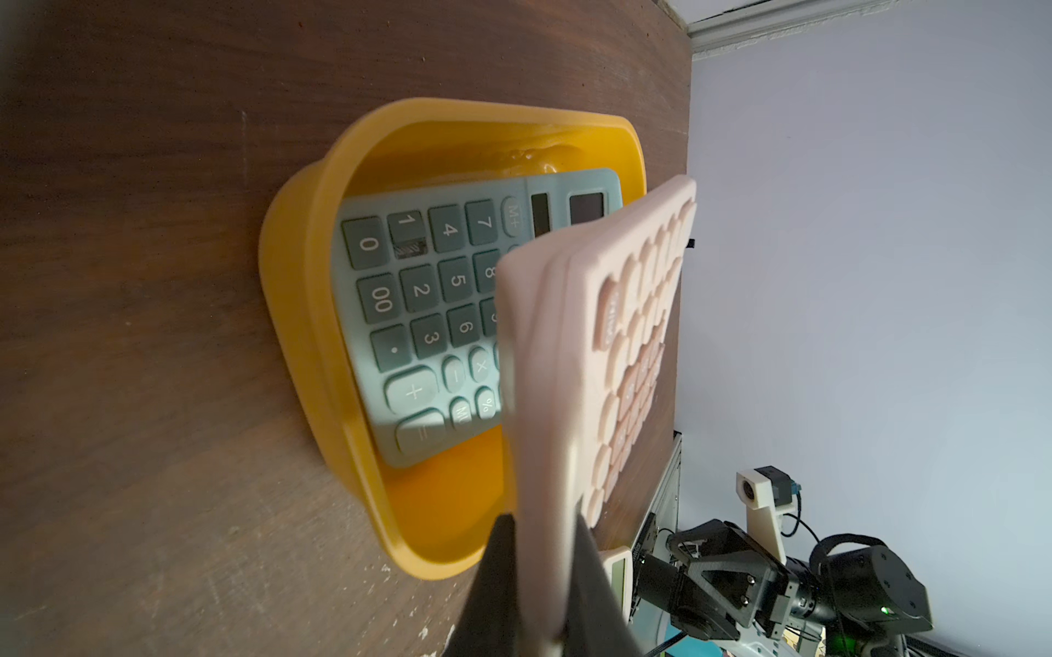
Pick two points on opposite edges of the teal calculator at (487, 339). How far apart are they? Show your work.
Actual size ≈ 11.6 cm
Edge pixels: (470, 183), (497, 424)
Apparent size = √((497 - 470)² + (424 - 183)²) = 243 px
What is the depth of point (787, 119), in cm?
56.2
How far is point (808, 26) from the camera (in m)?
0.52
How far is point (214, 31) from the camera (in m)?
0.12
